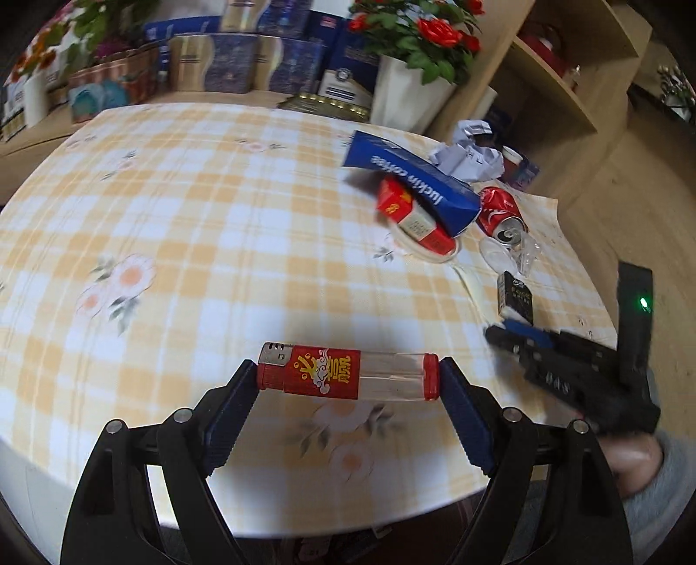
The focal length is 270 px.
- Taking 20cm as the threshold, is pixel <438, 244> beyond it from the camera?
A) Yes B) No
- A)
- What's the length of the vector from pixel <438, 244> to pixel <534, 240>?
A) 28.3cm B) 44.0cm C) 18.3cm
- C)
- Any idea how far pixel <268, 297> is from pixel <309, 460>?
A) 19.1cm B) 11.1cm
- B)
